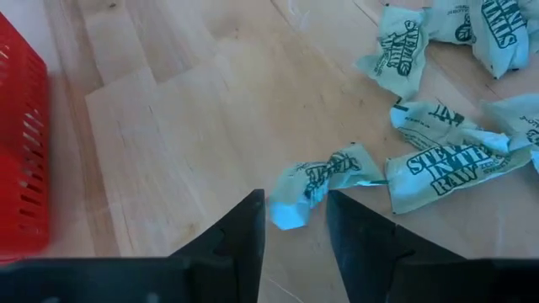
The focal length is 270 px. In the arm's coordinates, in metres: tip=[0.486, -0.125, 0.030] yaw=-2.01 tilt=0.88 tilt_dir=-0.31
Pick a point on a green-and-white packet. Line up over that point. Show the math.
Green-and-white packet: pixel (306, 181)
Where the gripper would land: (297, 202)
Error right in the image ≈ 0.005 m
Error up in the image ≈ 0.007 m
Image right, in the arm's axes = (cos(yaw), sin(yaw)) = (cos(-2.01), sin(-2.01)) = (-0.425, -0.905)
Image up, in the arm's axes = (-sin(yaw), cos(yaw)) = (0.905, -0.425)
Move = error right × image right + error up × image up = 0.005 × (-0.425, -0.905) + 0.007 × (0.905, -0.425) = (0.004, -0.007) m
New position = tip + move = (0.486, -0.125) + (0.004, -0.007) = (0.490, -0.132) m
Distance to move = √(0.004² + (-0.007)²) = 0.008 m
Lined up before moving (within 0.02 m)? 0.008 < 0.02, so yes
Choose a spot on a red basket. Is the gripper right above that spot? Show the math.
Red basket: pixel (23, 67)
Where the gripper would land: (297, 202)
Error right in the image ≈ -0.148 m
Error up in the image ≈ 0.081 m
Image right, in the arm's axes = (cos(yaw), sin(yaw)) = (cos(-2.01), sin(-2.01)) = (-0.425, -0.905)
Image up, in the arm's axes = (-sin(yaw), cos(yaw)) = (0.905, -0.425)
Move = error right × image right + error up × image up = -0.148 × (-0.425, -0.905) + 0.081 × (0.905, -0.425) = (0.136, 0.100) m
New position = tip + move = (0.486, -0.125) + (0.136, 0.100) = (0.622, -0.025) m
Distance to move = √(0.136² + 0.100²) = 0.169 m
Lined up (within 0.02 m)? 0.169 ≥ 0.02, so no
